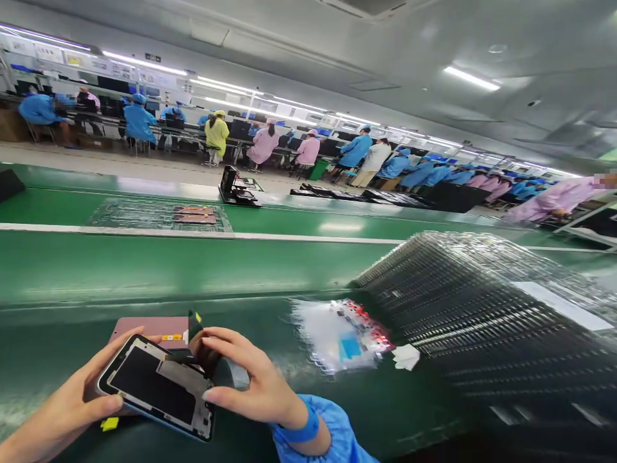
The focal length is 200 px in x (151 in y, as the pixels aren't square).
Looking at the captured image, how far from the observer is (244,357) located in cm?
22.1

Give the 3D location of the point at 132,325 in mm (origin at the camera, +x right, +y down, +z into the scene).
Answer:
(-318, 237, 294)

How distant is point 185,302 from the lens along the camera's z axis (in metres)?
0.391

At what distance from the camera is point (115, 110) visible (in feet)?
8.558

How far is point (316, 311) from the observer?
0.528 metres

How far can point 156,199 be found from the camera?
72.2 centimetres

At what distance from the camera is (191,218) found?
0.695 m

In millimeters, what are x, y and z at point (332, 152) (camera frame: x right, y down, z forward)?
(529, -2620, 5560)

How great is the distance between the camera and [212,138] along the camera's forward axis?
3.242 metres

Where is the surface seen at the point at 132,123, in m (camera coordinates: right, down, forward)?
(-2.587, -2.225, 2.417)

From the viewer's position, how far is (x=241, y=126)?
3896 mm

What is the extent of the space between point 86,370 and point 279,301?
1.311 feet

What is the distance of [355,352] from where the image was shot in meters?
0.481
